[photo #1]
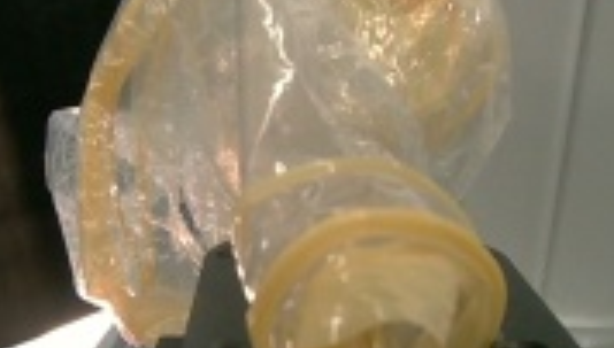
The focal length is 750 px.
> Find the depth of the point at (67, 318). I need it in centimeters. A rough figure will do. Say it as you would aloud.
One hundred thirty-two centimetres
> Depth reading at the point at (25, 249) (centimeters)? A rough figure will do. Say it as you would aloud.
One hundred twenty-two centimetres
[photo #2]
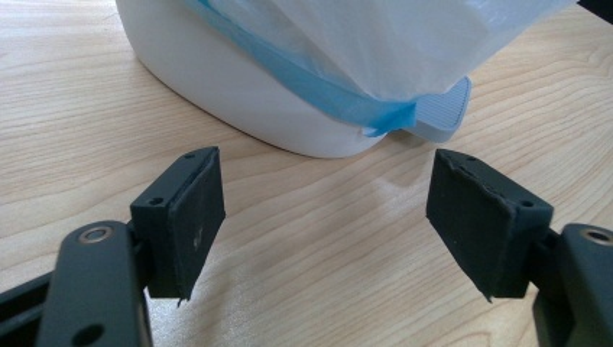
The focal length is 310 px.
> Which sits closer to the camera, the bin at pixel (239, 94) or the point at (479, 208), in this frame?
The point at (479, 208)
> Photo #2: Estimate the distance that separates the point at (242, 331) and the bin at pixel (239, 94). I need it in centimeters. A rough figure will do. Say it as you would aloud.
Ten centimetres
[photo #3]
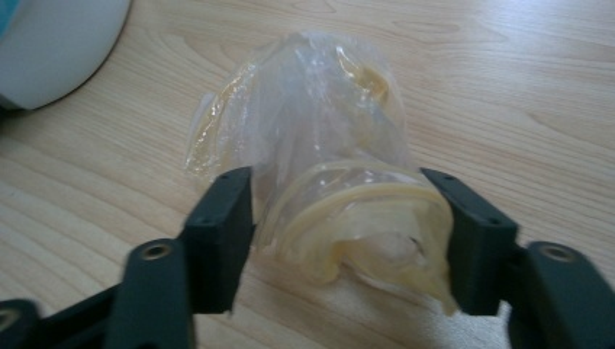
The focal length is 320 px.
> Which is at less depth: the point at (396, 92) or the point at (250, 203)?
The point at (250, 203)
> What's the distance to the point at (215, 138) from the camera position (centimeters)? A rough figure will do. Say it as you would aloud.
Fifteen centimetres
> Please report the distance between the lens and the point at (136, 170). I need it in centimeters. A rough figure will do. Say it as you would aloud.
Sixteen centimetres
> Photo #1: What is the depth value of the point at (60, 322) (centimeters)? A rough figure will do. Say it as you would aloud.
One hundred thirty-two centimetres
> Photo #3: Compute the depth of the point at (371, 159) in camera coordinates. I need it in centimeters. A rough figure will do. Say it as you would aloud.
Ten centimetres
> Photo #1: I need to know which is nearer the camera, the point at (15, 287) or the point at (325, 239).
The point at (325, 239)
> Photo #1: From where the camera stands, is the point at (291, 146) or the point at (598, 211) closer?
The point at (291, 146)
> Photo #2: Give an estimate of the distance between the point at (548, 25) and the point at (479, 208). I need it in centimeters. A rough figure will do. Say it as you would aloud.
Forty-five centimetres
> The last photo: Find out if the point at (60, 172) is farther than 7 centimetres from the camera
Yep
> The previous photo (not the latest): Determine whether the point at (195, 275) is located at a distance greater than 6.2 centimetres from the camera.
Yep
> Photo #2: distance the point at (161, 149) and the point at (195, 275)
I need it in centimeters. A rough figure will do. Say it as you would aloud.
Nine centimetres
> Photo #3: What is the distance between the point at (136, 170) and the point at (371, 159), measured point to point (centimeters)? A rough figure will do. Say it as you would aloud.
Twelve centimetres
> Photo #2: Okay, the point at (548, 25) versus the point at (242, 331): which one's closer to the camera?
The point at (242, 331)
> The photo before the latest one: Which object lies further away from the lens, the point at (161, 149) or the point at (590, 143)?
The point at (590, 143)
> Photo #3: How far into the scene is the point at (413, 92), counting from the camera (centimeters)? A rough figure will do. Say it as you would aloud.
Sixteen centimetres
